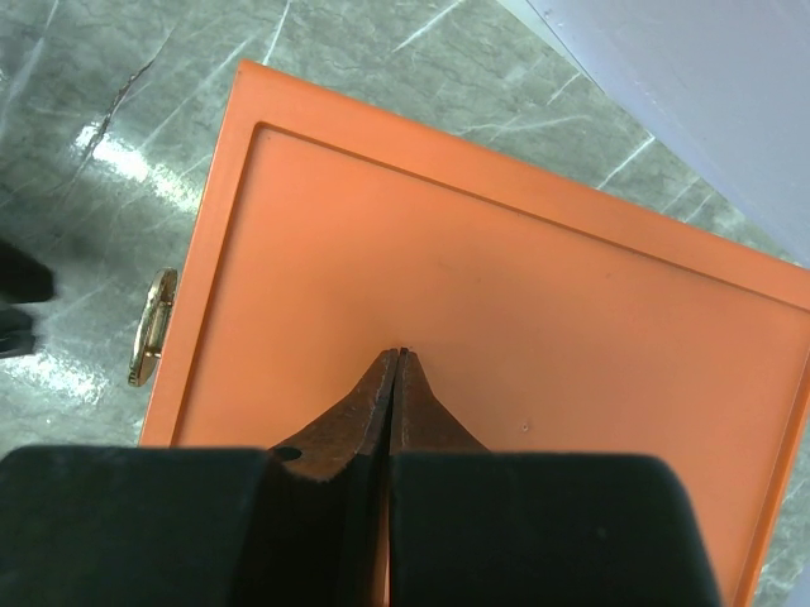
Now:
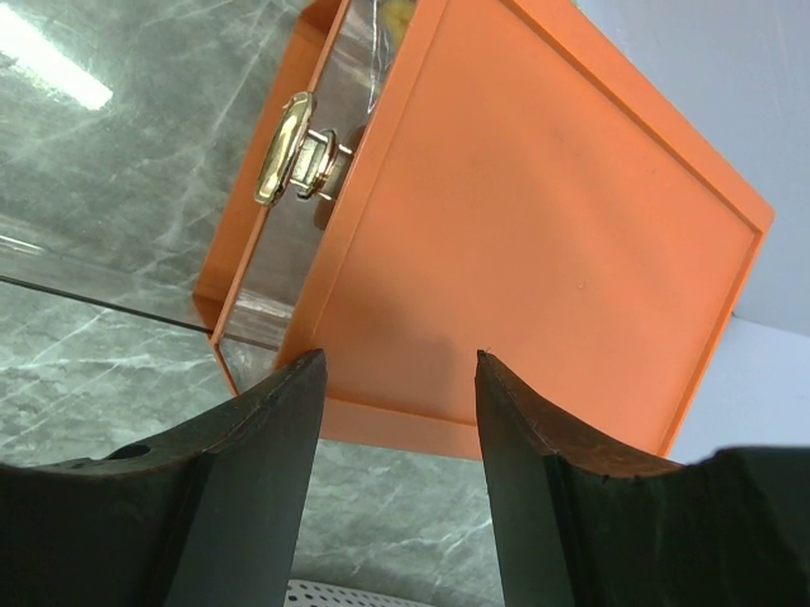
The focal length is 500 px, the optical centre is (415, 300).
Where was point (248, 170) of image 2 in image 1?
hidden
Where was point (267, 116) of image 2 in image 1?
hidden
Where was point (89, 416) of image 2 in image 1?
hidden
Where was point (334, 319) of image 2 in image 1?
hidden
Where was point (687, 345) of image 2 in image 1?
[735, 479]
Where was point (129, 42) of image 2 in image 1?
[110, 224]
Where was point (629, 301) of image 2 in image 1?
[609, 438]
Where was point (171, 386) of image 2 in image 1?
hidden
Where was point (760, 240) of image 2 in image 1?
out of view
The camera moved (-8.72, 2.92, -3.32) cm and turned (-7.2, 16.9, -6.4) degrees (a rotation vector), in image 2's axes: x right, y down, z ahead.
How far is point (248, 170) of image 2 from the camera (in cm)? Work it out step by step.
In image 1: hidden, so can't triangulate
Depth by eye ≈ 26.2 cm
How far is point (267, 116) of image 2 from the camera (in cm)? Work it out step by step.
In image 1: hidden, so can't triangulate
Depth by eye ≈ 25.9 cm
